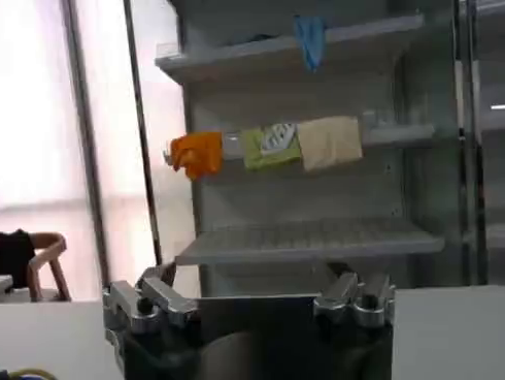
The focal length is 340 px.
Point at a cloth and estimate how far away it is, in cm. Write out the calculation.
Pixel: (329, 134)
Edges: (301, 148), (359, 136)
Size in pixels = √((359 − 301)² + (148 − 136)²) = 59 px
Real size ≈ 19.1 cm
Depth = focal length × real size ÷ size in pixels = 340 × 19.1 ÷ 59 = 110.1 cm
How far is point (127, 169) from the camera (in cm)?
193.4
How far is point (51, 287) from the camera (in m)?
2.09
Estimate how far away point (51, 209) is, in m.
2.09
